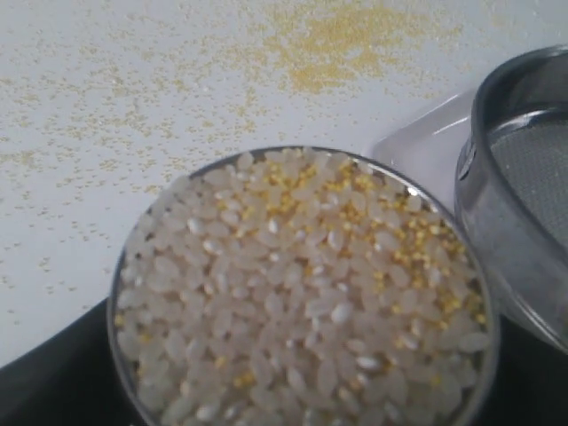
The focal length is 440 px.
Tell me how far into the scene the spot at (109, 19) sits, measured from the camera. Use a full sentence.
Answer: The camera sees the spot at (109, 19) at a depth of 37.6cm.
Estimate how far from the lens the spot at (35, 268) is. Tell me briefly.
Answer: The spot at (35, 268) is at a depth of 21.0cm.
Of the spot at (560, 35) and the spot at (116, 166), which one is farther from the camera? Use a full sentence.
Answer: In this photo, of the spot at (116, 166) and the spot at (560, 35), the more distant one is the spot at (560, 35).
